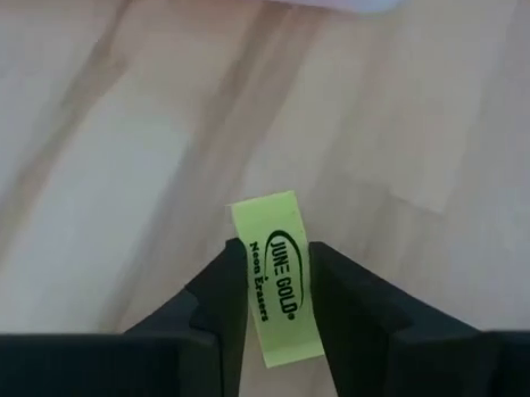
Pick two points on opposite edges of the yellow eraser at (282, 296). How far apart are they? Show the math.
Real size: about 4.9 cm
Edges: (263, 197), (295, 361)
Apparent size = sqrt((295 - 263)^2 + (361 - 197)^2) = 167 px
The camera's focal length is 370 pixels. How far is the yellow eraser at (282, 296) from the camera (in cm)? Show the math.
Distance from the camera = focal length * real size / apparent size = 370 * 4.9 / 167 = 10.9 cm
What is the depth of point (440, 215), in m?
0.125
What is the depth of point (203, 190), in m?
0.123
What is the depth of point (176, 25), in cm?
13.3
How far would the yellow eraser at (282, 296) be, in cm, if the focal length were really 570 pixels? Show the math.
Distance from the camera = focal length * real size / apparent size = 570 * 4.9 / 167 = 16.7 cm
